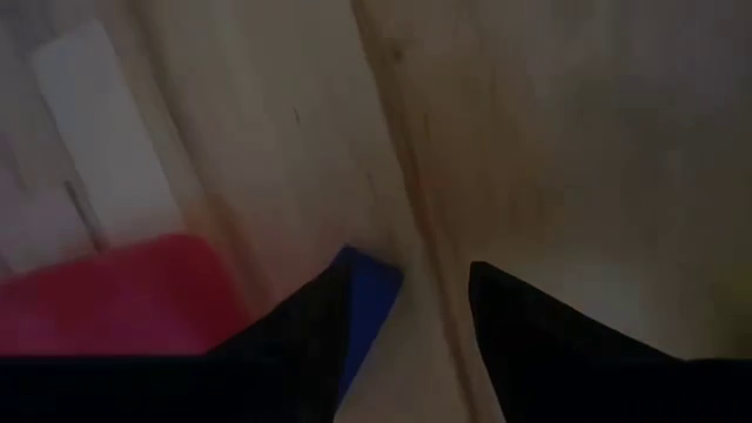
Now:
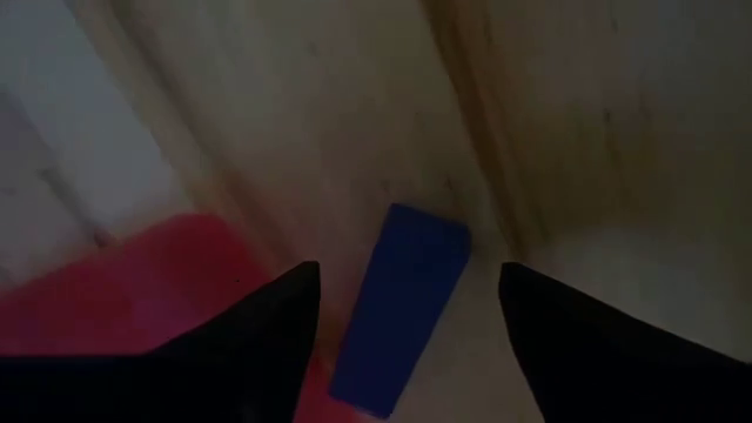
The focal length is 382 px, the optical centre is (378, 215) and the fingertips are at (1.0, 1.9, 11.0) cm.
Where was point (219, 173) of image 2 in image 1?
[208, 196]
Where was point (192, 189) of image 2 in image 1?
[184, 208]
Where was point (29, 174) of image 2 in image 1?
[53, 182]
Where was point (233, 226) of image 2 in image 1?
[214, 248]
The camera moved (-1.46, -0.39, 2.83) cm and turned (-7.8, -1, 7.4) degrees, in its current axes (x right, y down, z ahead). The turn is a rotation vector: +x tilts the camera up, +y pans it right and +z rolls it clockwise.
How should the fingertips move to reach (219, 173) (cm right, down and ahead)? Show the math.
Same point in image 1: (208, 196)
Lens distortion: small
Corrected for the turn = (208, 196) rotated by (7.8, 1, -7.4) degrees = (210, 166)
Parallax in x = 210 - 219 = -9 px, too small to triangulate
Depth: about 12.7 cm
Right of the camera = (x - centre x) * depth / focal length = (219 - 378) * 12.7 / 382 = -5.3 cm
Down from the camera = (y - centre y) * depth / focal length = (173 - 215) * 12.7 / 382 = -1.4 cm
From the fingertips = (right, down, depth) - fingertips = (-5.3, -1.4, 12.7) - (1.0, 1.9, 11.0) = (-6.3, -3.3, 1.7) cm
Between the fingers? no
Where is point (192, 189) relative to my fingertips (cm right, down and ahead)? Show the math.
Same point in image 1: (184, 208)
Lens distortion: small
Corrected for the turn = (184, 208) rotated by (7.8, 1, -7.4) degrees = (188, 181)
Parallax in y = 181 - 189 = -8 px, too small to triangulate
Depth: about 13.2 cm
Right of the camera = (x - centre x) * depth / focal length = (192 - 378) * 13.2 / 382 = -6.4 cm
Down from the camera = (y - centre y) * depth / focal length = (189 - 215) * 13.2 / 382 = -0.9 cm
From the fingertips = (right, down, depth) - fingertips = (-6.4, -0.9, 13.2) - (1.0, 1.9, 11.0) = (-7.4, -2.8, 2.2) cm
Between the fingers? no
